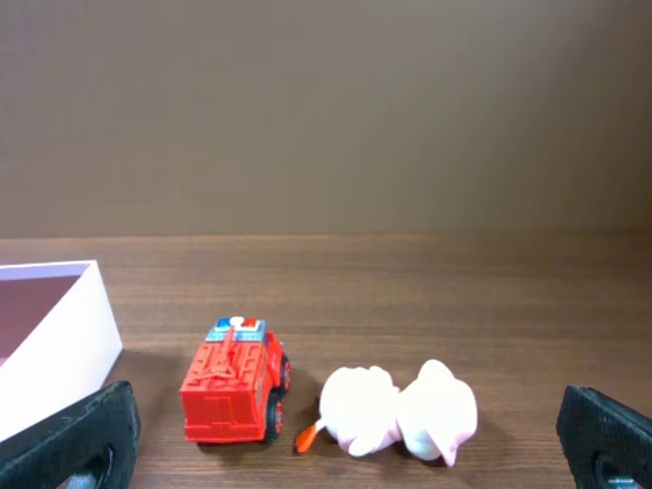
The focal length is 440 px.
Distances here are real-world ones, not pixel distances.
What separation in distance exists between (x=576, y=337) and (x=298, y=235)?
38.2 cm

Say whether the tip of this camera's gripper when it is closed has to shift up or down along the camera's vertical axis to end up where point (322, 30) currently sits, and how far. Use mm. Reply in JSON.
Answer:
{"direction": "up", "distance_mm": 294}

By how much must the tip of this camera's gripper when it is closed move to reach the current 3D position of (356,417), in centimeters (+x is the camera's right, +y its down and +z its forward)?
(1.3, 7.9, 19.4)

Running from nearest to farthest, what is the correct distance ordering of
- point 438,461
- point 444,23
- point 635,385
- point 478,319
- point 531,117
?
point 438,461
point 635,385
point 478,319
point 444,23
point 531,117

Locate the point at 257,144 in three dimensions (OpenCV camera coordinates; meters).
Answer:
(-0.090, -0.134, 0.598)

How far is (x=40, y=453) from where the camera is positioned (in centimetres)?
6.8

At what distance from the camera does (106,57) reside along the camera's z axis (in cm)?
55.8

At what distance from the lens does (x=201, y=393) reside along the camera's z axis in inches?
10.82

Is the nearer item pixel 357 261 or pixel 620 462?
pixel 620 462

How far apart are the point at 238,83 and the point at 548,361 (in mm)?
474

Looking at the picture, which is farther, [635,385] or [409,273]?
[409,273]

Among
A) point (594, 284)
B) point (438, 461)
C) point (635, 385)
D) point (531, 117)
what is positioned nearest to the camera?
point (438, 461)

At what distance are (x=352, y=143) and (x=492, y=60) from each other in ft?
0.676

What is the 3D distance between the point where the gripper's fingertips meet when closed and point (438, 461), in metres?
0.238

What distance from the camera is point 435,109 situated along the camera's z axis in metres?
0.569

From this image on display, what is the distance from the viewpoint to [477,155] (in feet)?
1.948

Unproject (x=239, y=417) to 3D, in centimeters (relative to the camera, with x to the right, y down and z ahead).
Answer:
(-5.4, 10.9, 28.2)

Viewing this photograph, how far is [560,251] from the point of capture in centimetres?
56.9

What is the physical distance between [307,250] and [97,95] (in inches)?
13.03

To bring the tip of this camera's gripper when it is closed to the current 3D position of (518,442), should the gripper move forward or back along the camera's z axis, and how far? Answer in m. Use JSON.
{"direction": "forward", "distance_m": 0.208}

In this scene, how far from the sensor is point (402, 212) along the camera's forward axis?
634 mm

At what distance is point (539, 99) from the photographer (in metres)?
0.558

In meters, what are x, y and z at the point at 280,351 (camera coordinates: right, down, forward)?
(-0.035, 0.083, 0.349)

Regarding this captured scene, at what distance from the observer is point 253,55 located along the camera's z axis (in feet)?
1.804

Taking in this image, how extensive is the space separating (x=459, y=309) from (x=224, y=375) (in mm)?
271

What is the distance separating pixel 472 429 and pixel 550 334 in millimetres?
183

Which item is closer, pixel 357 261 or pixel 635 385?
pixel 635 385
